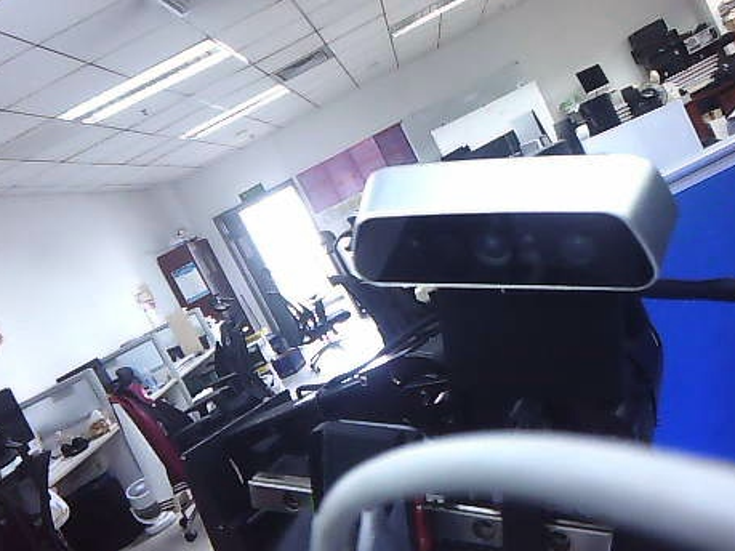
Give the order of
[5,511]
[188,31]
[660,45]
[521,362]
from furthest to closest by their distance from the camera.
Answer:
[660,45] → [188,31] → [5,511] → [521,362]

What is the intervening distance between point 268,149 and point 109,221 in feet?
5.045

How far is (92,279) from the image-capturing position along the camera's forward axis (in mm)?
6116

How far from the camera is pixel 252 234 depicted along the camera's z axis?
667.1 centimetres

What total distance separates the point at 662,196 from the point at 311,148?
22.239ft

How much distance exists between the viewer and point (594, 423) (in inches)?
8.08

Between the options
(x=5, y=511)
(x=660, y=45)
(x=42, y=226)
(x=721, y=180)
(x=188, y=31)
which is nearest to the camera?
(x=721, y=180)

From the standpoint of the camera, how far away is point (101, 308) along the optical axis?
19.868 feet

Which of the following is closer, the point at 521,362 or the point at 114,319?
the point at 521,362

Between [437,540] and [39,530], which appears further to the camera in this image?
[39,530]

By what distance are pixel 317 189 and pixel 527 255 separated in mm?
6620

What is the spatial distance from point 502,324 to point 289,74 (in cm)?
590.0

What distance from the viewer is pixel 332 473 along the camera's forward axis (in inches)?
7.85

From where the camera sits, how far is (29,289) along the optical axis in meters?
5.467

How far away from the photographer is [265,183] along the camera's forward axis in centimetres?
684.4

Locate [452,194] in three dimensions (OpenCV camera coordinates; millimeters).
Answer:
(20, -19, 174)

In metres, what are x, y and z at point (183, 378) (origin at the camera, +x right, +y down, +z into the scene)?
(-1.401, 0.785, 5.711)

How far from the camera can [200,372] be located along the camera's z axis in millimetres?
5844

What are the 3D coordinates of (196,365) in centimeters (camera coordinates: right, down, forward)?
(-133.2, 70.2, 582.3)

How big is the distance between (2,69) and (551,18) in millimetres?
4802

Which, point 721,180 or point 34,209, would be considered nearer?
point 721,180

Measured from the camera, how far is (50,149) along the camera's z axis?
16.800ft

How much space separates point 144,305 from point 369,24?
3.101 metres
